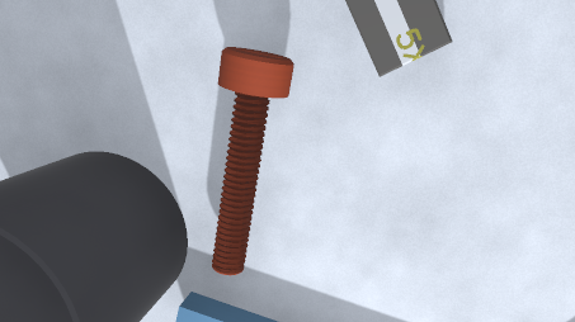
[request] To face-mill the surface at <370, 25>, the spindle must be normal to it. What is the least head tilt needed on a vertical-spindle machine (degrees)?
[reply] 0
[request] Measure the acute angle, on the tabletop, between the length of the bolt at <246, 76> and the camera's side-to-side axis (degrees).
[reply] 80
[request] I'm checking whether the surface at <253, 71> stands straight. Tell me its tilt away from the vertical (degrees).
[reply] 80
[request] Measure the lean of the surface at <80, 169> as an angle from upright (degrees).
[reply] 1
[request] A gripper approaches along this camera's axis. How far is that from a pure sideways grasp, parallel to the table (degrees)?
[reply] 71
